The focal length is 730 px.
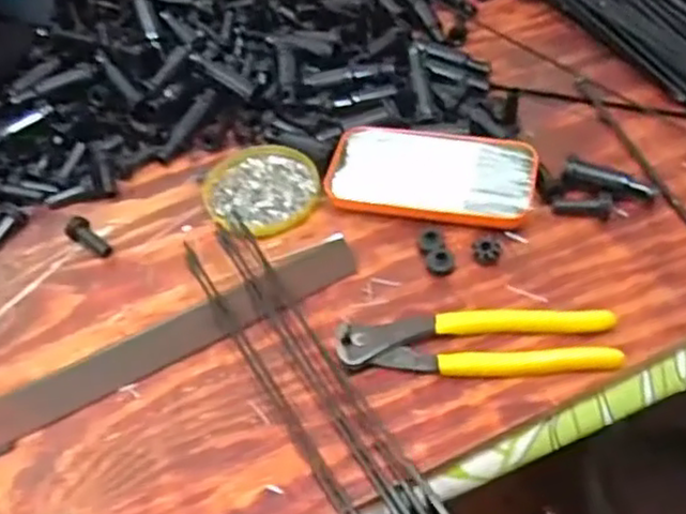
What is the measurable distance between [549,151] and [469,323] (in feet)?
0.630

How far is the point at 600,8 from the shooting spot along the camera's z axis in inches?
25.11

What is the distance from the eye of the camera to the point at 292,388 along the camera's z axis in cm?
43.8

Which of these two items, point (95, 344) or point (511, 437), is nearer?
point (511, 437)

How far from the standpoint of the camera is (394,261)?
49.5 cm

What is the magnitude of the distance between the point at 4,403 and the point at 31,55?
342 mm

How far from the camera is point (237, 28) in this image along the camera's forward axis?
2.163ft

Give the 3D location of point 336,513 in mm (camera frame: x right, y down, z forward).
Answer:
(-3, 136, 388)

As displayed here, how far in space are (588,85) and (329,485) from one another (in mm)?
390

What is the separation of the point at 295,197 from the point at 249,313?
0.360 feet

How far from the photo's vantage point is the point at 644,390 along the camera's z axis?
449 mm

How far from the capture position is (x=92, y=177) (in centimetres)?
56.2

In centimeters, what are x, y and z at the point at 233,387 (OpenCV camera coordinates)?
(-6.6, 7.9, 44.3)

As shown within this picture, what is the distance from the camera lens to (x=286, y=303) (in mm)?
473

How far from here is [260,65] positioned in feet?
2.045

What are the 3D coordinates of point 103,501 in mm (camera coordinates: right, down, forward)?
(-132, 135, 407)

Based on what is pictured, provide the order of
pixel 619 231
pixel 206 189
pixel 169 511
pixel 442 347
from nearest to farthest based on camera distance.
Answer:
pixel 169 511, pixel 442 347, pixel 619 231, pixel 206 189

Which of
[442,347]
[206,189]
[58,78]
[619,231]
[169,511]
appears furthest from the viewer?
[58,78]

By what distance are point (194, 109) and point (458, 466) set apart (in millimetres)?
356

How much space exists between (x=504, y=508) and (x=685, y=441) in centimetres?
29.1

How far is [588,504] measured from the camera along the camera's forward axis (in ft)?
3.669

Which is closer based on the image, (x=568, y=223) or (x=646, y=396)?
(x=646, y=396)

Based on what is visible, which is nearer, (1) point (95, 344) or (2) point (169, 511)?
(2) point (169, 511)
